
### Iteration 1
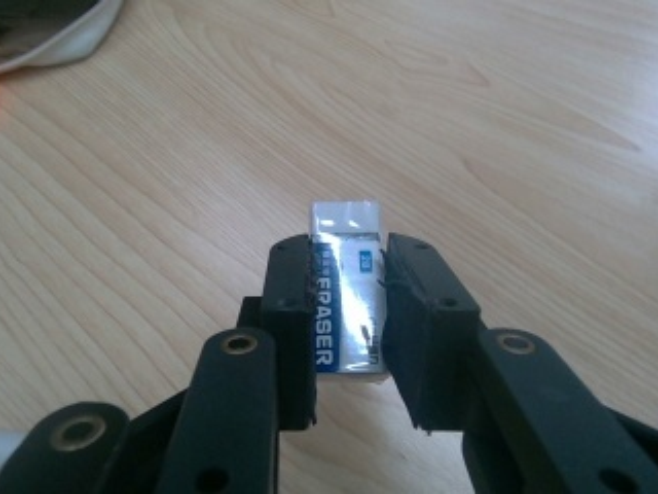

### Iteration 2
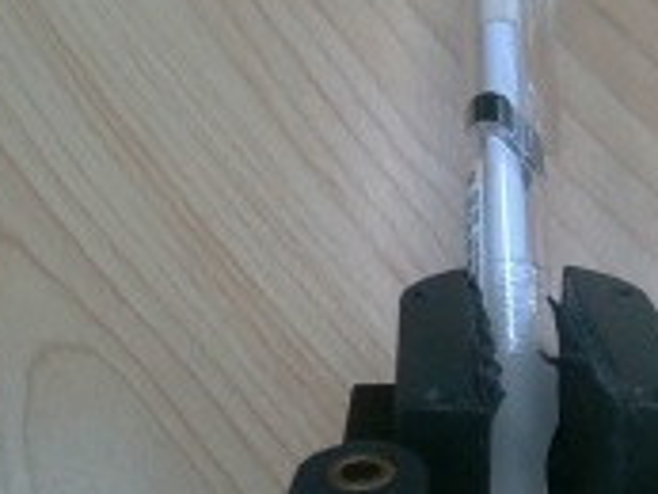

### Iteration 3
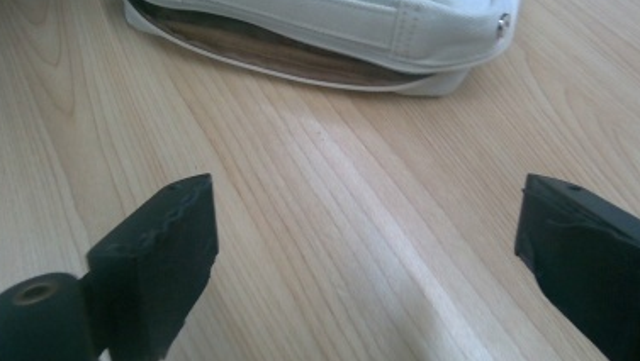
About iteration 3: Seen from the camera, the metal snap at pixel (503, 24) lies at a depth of 15.7 centimetres.
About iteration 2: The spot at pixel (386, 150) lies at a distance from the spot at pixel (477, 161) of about 5.5 centimetres.
